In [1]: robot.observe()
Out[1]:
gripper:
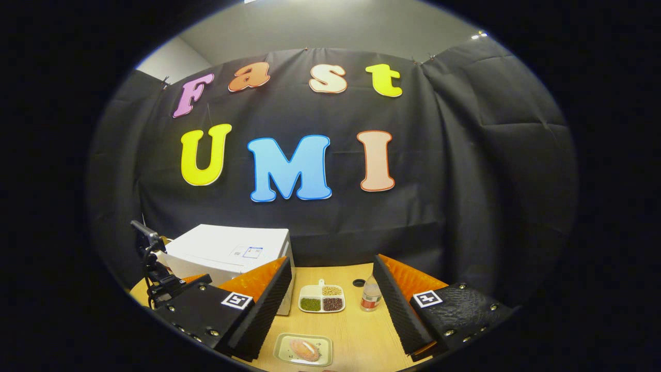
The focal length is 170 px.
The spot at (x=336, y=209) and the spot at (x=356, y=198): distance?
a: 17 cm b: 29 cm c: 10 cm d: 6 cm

c

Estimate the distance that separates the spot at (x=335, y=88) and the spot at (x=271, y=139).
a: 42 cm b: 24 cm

a

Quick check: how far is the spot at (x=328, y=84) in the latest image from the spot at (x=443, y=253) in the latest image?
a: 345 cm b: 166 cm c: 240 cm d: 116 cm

d

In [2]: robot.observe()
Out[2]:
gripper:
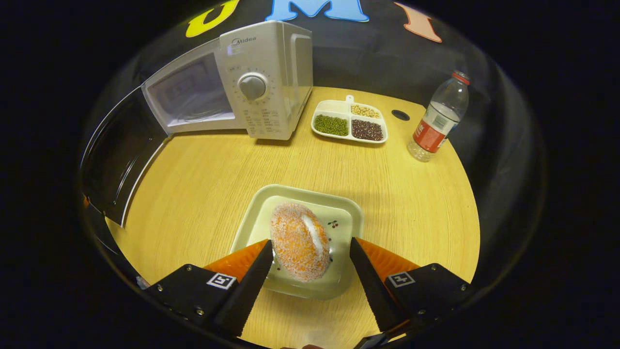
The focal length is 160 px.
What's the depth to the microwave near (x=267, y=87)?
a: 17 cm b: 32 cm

a

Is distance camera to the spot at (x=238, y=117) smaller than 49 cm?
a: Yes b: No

a

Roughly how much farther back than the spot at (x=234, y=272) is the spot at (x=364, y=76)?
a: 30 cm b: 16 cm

a

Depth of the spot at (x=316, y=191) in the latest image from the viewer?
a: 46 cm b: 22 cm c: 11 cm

b

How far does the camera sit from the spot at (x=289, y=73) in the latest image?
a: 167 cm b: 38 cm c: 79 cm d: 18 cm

d

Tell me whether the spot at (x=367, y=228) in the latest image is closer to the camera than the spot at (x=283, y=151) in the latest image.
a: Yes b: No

a

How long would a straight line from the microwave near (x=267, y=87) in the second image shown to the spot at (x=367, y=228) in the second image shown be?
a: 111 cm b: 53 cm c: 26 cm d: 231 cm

c

